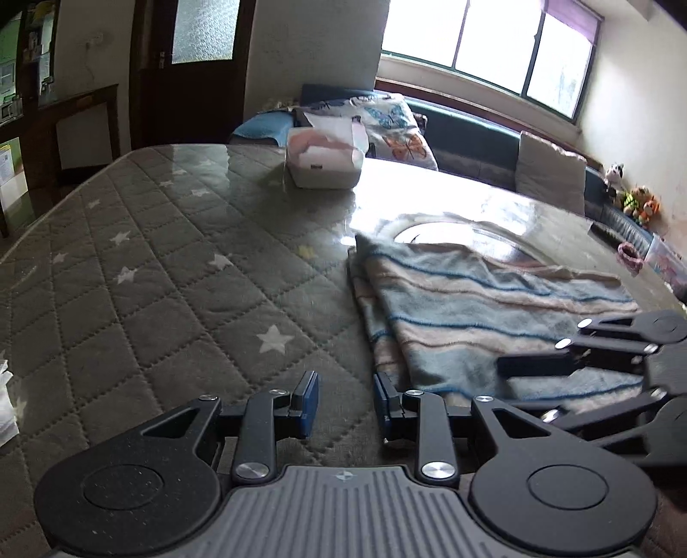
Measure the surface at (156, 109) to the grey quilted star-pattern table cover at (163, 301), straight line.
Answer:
around 2332 millimeters
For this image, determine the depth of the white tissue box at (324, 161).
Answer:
around 384 millimeters
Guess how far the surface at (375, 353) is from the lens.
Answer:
around 211 millimeters
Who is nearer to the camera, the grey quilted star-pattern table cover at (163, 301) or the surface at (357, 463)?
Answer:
the surface at (357, 463)
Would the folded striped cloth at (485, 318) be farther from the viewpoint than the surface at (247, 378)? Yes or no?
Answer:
yes
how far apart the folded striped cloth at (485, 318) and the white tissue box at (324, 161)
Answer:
around 277 millimeters
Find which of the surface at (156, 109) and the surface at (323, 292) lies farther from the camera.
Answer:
the surface at (156, 109)
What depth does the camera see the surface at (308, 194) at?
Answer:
around 390 millimeters
